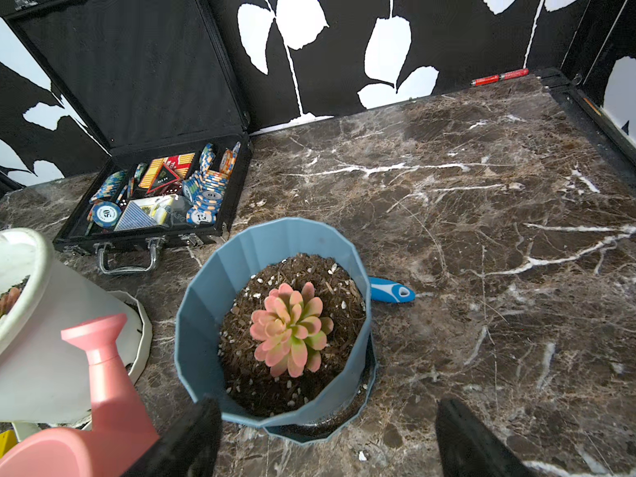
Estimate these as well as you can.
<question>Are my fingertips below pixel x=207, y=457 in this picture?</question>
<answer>No</answer>
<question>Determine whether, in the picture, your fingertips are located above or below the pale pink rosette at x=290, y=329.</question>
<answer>Below</answer>
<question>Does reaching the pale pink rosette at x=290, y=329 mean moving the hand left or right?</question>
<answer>Left</answer>
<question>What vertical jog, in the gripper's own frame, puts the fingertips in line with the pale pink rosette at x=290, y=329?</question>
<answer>Down: 4.3 cm</answer>
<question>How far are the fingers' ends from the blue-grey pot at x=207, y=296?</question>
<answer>About 15.6 cm</answer>
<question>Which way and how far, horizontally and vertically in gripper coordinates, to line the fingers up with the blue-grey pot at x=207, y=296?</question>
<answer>Left: 9.5 cm and down: 4.0 cm</answer>
